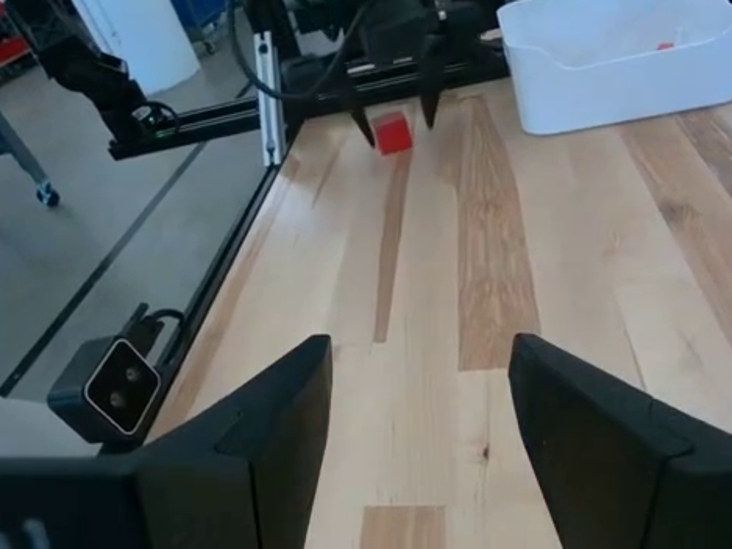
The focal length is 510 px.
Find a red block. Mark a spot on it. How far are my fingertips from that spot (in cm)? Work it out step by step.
Where the fingertips would meet: at (422, 359), depth ≈ 10.9 cm
Red block: at (394, 141), depth ≈ 49.3 cm
Ahead = object depth − fingertip depth = 49.3 − 10.9 = 38.4 cm
Right of the fingertips ≈ 0.9 cm
Down from the fingertips ≈ -14.8 cm
Total distance = √(ahead² + right² + down²) = √(38.4² + 0.9² + (-14.8)²) = 41.2 cm
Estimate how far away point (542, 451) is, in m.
0.09
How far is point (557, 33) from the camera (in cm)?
49.5
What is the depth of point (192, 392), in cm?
32.1
